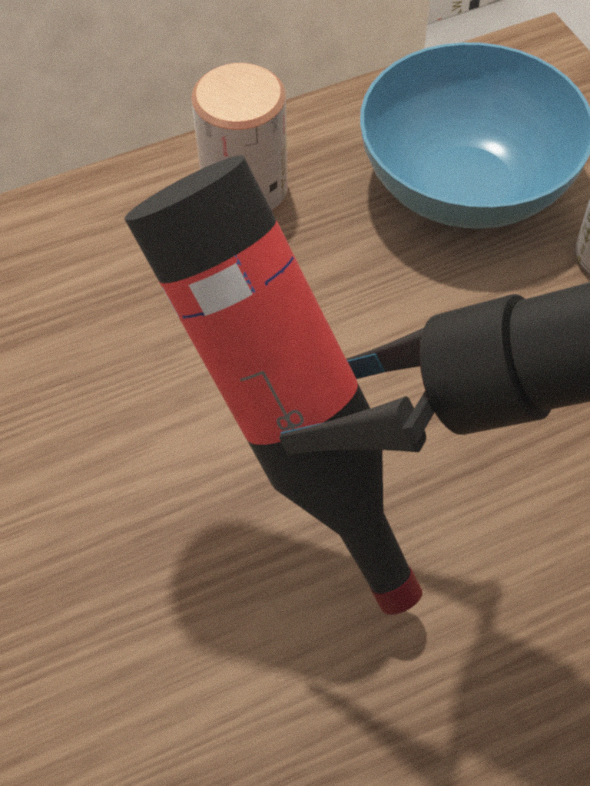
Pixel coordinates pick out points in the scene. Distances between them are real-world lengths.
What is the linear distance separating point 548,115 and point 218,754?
59.5 centimetres

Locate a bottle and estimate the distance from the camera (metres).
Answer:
(271, 355), 0.616 metres

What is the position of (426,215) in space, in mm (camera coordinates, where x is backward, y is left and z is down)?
(-883, -106, -143)

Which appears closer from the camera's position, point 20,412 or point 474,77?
point 20,412

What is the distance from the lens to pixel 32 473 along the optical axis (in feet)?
2.64

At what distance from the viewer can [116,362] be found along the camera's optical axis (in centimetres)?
85.8

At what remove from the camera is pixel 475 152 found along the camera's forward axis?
970 mm

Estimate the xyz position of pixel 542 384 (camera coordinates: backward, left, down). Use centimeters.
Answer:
(-55.6, -12.5, -0.4)

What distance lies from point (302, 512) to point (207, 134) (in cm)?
30.7

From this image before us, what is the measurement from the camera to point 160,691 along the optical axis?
0.72 m

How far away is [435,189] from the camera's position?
947 mm

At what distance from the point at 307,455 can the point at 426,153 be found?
16.77 inches

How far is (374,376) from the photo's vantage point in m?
0.85

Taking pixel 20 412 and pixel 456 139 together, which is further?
pixel 456 139

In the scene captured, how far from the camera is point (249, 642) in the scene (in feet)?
2.41

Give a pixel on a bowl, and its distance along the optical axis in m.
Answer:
(475, 133), 0.978 m

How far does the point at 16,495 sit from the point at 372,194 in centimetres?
39.5

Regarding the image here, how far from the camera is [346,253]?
3.001 ft
